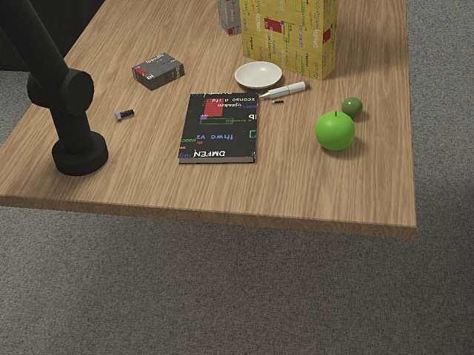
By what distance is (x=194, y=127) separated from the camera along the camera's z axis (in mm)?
1177

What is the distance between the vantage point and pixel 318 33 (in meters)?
1.226

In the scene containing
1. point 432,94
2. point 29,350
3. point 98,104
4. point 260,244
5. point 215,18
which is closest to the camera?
point 98,104

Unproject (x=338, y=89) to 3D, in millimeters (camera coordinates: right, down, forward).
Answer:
(204, -176, 1264)

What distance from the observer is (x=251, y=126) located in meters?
1.167

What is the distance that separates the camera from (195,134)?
116.0cm

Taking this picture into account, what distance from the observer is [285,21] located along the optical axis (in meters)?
1.258

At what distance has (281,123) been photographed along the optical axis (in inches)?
47.04

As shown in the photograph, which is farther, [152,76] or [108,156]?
[152,76]

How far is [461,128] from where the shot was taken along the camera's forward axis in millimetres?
2279

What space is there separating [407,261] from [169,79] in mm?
937

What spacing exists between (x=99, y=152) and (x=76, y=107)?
0.108 meters

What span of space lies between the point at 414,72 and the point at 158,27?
139.6 centimetres

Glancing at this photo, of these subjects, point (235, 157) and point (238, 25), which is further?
point (238, 25)

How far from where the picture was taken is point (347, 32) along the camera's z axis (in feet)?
4.695

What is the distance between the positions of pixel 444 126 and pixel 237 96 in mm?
1292

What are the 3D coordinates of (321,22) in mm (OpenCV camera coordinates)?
(161, -297, 1207)
